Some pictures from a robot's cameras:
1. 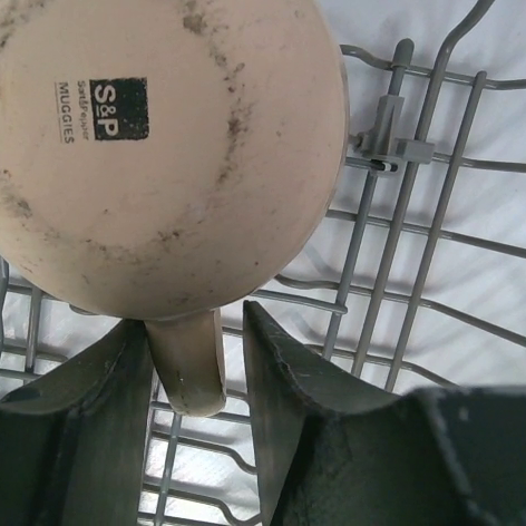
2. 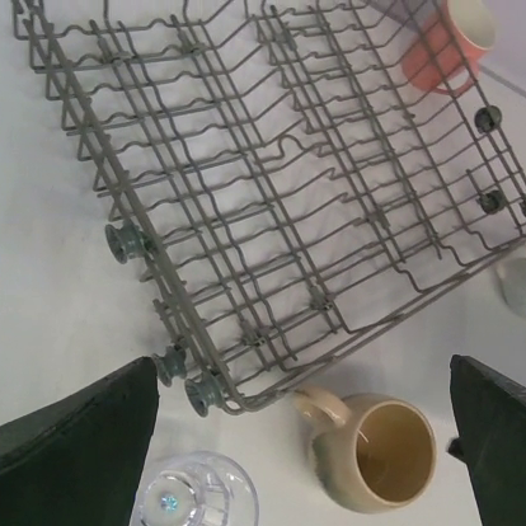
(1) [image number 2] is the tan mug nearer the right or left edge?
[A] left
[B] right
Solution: B
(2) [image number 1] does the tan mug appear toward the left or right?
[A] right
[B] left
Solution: B
